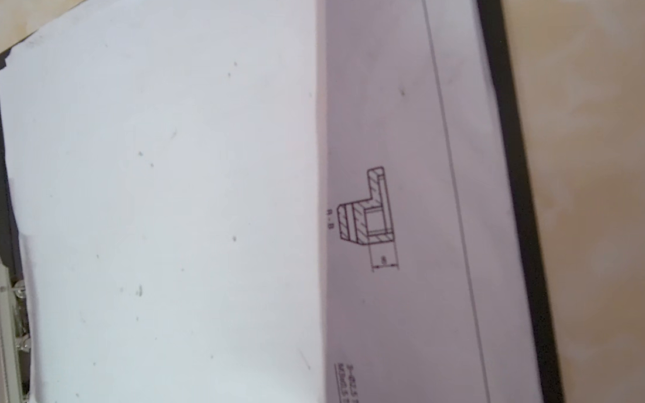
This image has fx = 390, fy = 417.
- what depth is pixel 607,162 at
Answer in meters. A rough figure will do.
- 0.10 m
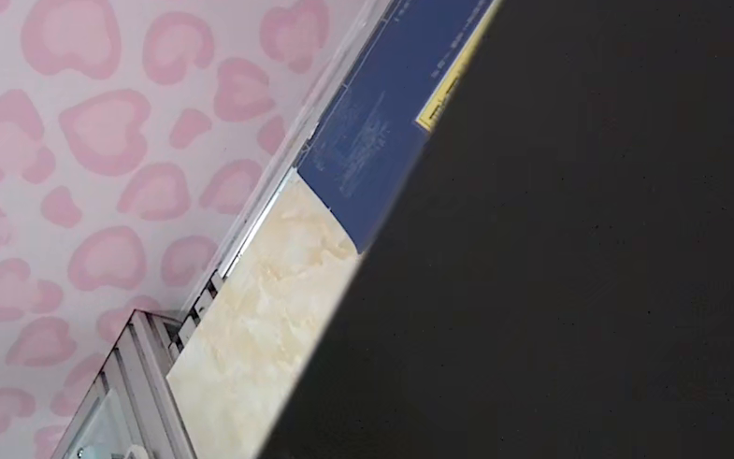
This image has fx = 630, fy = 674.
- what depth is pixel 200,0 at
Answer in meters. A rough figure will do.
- 0.46 m
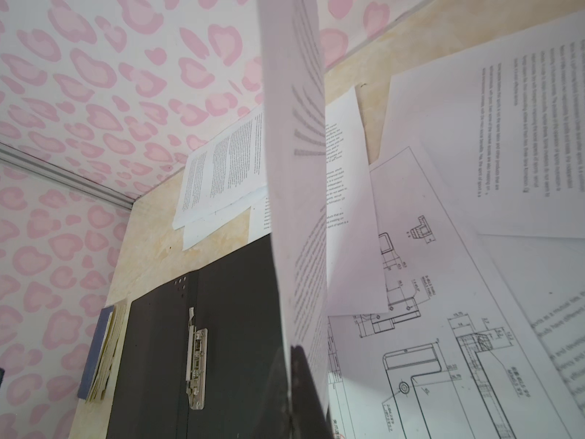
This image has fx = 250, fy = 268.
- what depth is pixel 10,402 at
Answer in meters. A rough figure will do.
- 0.54 m
